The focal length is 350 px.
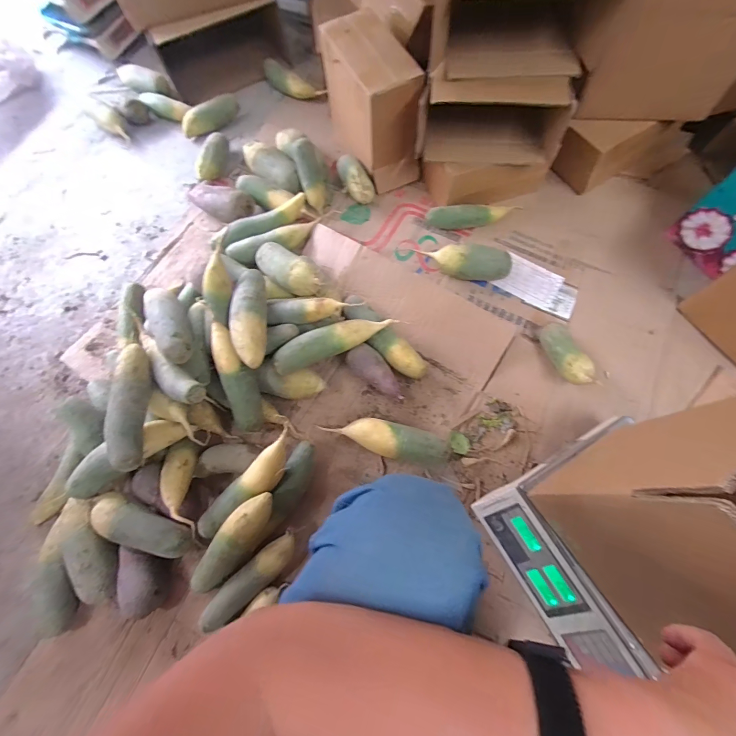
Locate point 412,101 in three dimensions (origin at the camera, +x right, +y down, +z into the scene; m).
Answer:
(0.095, -0.566, 0.741)

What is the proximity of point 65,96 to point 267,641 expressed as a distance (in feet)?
5.040

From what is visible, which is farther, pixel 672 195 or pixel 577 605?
pixel 672 195

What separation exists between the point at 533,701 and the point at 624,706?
0.141 ft

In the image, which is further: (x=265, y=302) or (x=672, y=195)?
(x=672, y=195)

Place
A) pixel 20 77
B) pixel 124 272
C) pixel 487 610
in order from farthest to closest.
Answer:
pixel 20 77, pixel 124 272, pixel 487 610

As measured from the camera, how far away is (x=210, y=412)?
27.02 inches

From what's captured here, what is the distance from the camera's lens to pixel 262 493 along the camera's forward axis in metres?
0.568

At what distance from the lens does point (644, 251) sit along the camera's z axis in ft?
2.781

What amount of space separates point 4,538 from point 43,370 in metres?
0.337

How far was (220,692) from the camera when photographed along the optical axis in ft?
0.534

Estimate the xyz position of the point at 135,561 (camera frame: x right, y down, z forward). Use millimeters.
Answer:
(-394, 329, 592)

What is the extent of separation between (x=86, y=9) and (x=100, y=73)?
14.7 cm

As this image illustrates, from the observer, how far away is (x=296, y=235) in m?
0.815

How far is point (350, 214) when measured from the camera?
87.0 cm

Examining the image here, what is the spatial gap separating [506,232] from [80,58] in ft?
4.692

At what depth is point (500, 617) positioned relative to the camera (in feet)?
1.978

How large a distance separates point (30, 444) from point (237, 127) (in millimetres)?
963

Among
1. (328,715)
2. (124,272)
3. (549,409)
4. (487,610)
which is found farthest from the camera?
(124,272)

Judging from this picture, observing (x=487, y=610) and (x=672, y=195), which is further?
(x=672, y=195)

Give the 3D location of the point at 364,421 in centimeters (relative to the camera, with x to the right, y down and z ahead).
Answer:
(-0.7, 10.2, 66.6)

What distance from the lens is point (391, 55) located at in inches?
28.75

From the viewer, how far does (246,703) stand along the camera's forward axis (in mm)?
160
